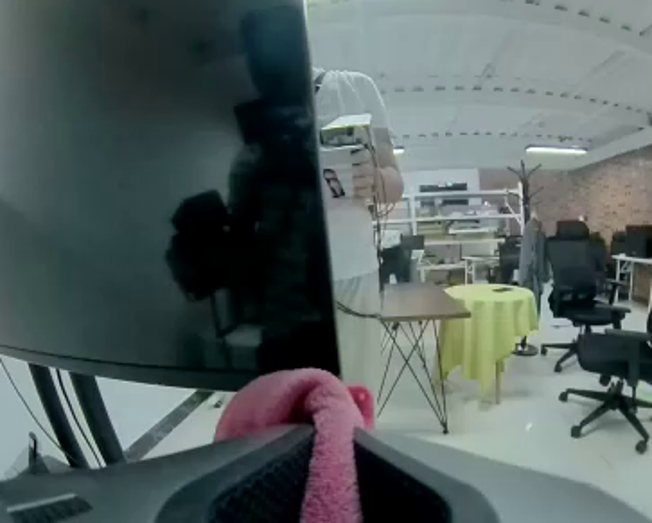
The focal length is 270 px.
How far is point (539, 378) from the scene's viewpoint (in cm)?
153.9

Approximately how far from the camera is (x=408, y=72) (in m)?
2.61

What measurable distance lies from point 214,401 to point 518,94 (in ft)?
14.89

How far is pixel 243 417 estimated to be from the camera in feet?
0.36

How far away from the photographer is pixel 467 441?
44.69 inches

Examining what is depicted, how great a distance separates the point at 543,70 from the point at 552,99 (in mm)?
719

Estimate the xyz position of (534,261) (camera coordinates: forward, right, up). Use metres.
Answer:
(2.114, 1.902, 0.035)

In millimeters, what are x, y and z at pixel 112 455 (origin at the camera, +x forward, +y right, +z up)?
(394, -449, -388)

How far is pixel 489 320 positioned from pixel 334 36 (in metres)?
2.59

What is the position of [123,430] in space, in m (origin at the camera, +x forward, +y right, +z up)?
(1.071, -1.077, -0.856)

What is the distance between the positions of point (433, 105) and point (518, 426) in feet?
12.09

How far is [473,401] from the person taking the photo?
1.46 meters

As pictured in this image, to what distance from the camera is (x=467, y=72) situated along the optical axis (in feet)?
8.11

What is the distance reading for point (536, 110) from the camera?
2936 mm

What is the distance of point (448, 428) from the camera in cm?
125.5

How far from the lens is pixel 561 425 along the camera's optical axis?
3.466 feet
